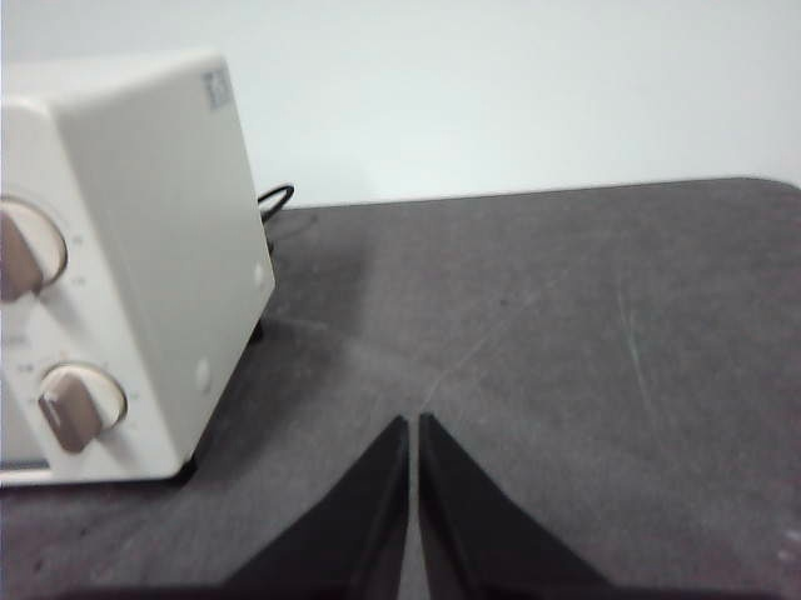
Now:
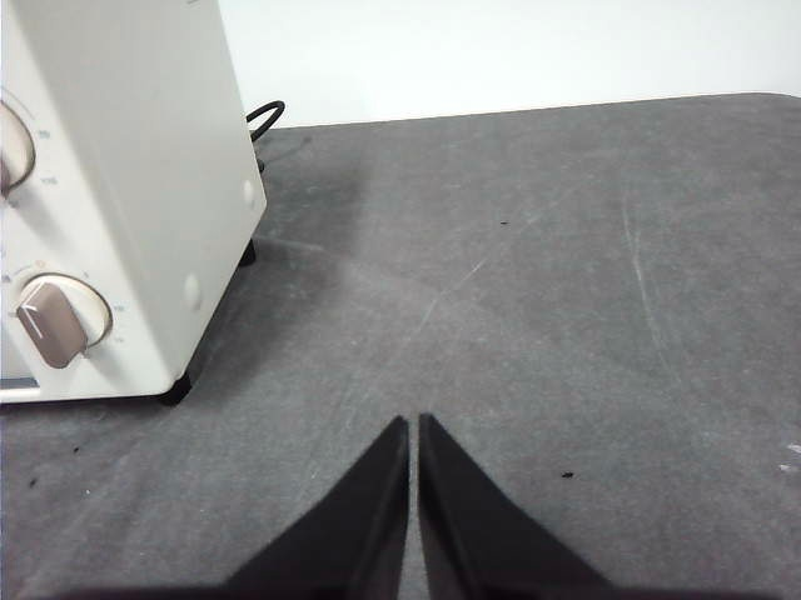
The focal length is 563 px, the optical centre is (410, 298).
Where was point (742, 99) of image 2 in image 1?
[729, 182]
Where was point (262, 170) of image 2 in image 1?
[271, 250]
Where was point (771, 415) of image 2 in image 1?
[767, 501]
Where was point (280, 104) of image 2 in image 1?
[290, 188]
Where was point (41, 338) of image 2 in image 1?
[59, 424]
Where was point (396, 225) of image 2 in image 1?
[399, 304]
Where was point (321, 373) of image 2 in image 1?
[324, 454]
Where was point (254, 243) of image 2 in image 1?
[262, 322]
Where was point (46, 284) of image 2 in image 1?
[68, 373]
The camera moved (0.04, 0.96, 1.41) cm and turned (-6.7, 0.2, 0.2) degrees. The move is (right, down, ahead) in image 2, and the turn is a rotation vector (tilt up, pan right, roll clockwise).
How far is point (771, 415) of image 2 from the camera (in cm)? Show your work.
Same point in image 1: (767, 501)
Lens distortion: small
With the camera's turn undone = (767, 501) rotated by (6.7, -0.2, -0.2) degrees = (753, 428)
Disparity in x = 753 − 771 = -18 px
Pixels from centre = 753 − 410 = 343 px
Depth = (focal length × move right − pixels from centre × move ahead) ÷ disparity = (563 × 0.04 − 343 × 1.41) ÷ (-18) = (22.52 − 483.63) ÷ (-18) = -461.11 ÷ (-18) = 25.6 cm
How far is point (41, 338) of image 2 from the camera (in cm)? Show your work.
Same point in image 1: (59, 424)
Lens distortion: small
With the camera's turn undone = (59, 424) rotated by (6.7, -0.2, -0.2) degrees = (63, 358)
Disparity in x = 63 − 41 = 22 px
Pixels from centre = 63 − 410 = -347 px
Depth = (focal length × move right − pixels from centre × move ahead) ÷ disparity = (563 × 0.04 − (-347) × 1.41) ÷ 22 = (22.52 − (-489.27)) ÷ 22 = 511.79 ÷ 22 = 23.3 cm
